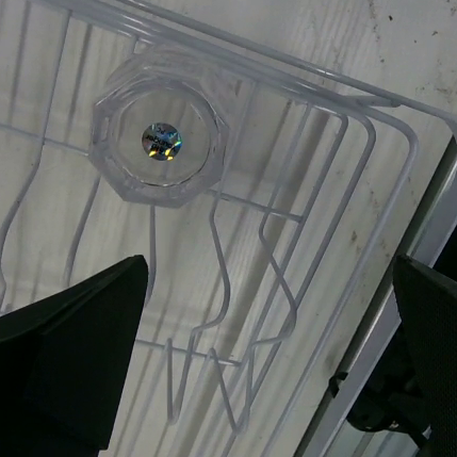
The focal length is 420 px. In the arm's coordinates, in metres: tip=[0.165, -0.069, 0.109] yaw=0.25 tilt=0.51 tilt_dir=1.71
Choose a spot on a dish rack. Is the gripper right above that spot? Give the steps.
Dish rack: at (25, 38)
Where the gripper would land: (258, 174)
Error right in the image ≈ -0.117 m
Error up in the image ≈ 0.075 m
Image right, in the arm's axes = (cos(yaw), sin(yaw)) = (cos(0.25), sin(0.25)) = (0.969, 0.247)
Image up, in the arm's axes = (-sin(yaw), cos(yaw)) = (-0.247, 0.969)
Move = error right · image right + error up · image up = -0.117 · (0.969, 0.247) + 0.075 · (-0.247, 0.969) = (-0.132, 0.044) m
New position = tip + move = (0.165, -0.069) + (-0.132, 0.044) = (0.033, -0.025) m
Length of the move = √((-0.132)² + 0.044²) = 0.139 m
Lined up (within 0.02 m)? 0.139 ≥ 0.02, so no
